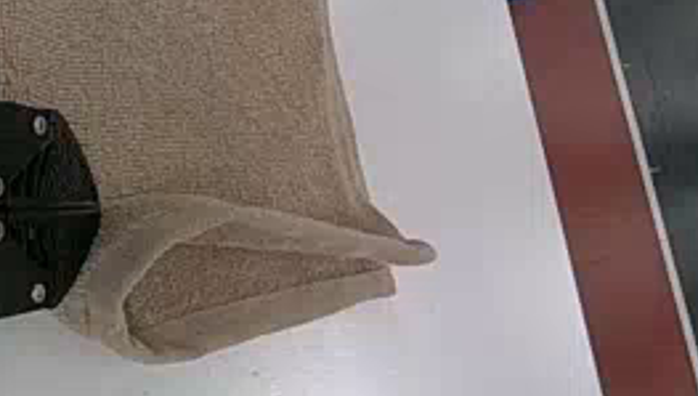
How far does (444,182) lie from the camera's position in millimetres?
352

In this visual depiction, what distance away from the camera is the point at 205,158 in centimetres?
24.2

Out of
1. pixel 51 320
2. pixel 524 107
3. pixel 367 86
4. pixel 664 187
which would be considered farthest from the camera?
pixel 664 187

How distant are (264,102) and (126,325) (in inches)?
4.73

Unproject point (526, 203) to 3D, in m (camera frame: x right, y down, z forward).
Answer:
(0.119, 0.004, 0.405)

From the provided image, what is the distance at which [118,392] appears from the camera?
196mm

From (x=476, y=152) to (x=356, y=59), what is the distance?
0.107m

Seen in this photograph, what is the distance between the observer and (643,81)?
3.043m

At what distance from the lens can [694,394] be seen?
2614mm

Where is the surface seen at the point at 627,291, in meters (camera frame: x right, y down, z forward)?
(1.087, 0.367, 2.379)

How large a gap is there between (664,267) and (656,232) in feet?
0.511

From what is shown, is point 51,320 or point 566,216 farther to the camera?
point 566,216

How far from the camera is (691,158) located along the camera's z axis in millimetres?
3293

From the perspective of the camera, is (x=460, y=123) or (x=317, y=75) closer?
(x=317, y=75)

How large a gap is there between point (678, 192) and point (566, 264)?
3011 mm

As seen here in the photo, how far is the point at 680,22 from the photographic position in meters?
3.728

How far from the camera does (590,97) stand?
2.557 meters

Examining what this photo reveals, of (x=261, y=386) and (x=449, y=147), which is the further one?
(x=449, y=147)

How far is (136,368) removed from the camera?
0.662ft

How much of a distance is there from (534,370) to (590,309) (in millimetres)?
1943

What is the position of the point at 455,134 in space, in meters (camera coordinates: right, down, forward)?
(0.065, -0.040, 0.369)

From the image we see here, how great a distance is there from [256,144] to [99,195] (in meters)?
0.078

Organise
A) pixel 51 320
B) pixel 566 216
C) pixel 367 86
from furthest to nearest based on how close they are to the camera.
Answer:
pixel 566 216 > pixel 367 86 > pixel 51 320
